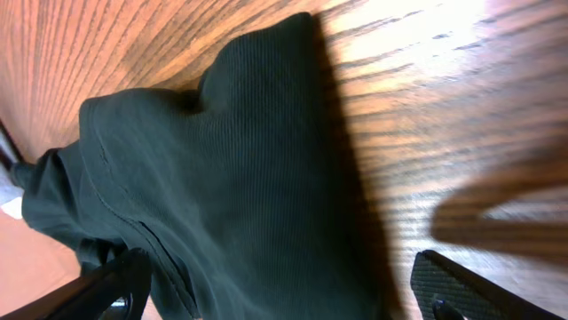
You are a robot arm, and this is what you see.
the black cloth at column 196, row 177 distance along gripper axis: 25 millimetres.
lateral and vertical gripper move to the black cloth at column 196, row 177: Left 32 millimetres / up 19 millimetres.
